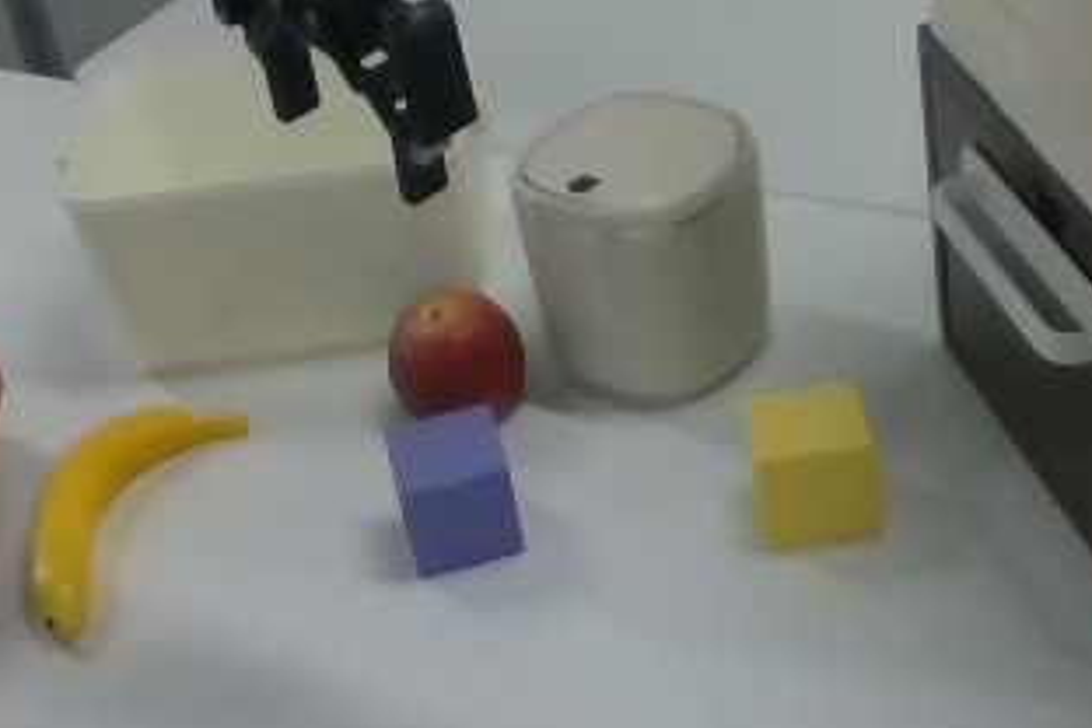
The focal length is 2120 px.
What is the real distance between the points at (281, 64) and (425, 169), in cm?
10.0
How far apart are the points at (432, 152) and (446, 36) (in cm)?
6.5
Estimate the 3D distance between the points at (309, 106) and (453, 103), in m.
0.123
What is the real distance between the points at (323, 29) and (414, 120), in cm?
5.3
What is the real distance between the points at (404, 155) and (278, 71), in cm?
9.3
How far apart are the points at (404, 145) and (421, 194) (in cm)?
2.6
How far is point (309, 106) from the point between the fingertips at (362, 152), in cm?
4.4
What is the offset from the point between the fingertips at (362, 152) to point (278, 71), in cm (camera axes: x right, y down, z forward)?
-3.8, -3.6, 0.2
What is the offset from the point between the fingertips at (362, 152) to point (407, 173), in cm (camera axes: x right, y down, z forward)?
2.6, 1.2, -4.5
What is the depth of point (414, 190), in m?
0.915
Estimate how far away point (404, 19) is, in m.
0.845
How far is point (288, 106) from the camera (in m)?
0.968
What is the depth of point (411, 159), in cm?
90.3
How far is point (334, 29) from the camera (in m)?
0.875
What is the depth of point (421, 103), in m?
0.861
